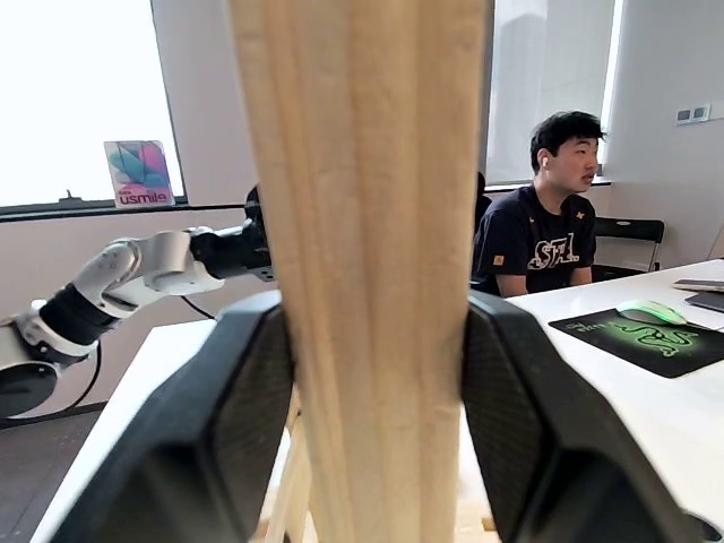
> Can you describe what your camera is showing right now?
A long piece of pale wood is held upright between two dark gripper fingers, with a white and black robot arm on the left and a person in a dark T-shirt sitting by a white table on the right.
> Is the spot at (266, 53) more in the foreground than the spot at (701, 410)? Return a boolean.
True
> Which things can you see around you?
I can see a pale wooden piece, dark gripper fingers, a robot arm, a colourful box by the window, a seated person, a black chair, white tables, and a mouse on a black mouse pad.
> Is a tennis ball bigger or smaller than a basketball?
A tennis ball is much smaller than a basketball.
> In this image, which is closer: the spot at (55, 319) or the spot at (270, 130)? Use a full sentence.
Out of the spot at (55, 319) and the spot at (270, 130), closest to the camera is the spot at (270, 130).
